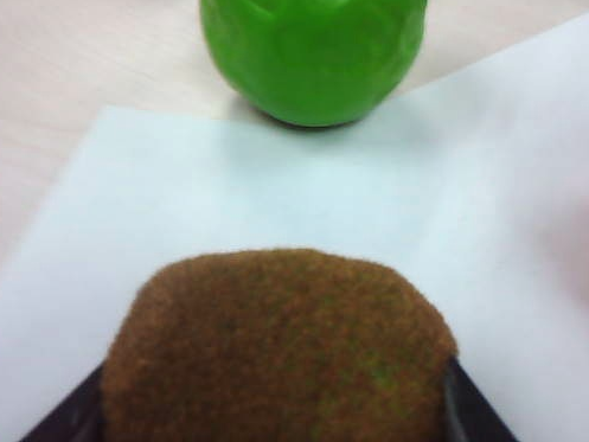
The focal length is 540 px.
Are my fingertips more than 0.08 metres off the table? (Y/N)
N
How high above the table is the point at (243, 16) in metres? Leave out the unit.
0.051
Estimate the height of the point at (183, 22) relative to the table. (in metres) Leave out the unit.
0.000
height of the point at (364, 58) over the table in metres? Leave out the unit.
0.041
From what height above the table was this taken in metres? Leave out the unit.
0.139
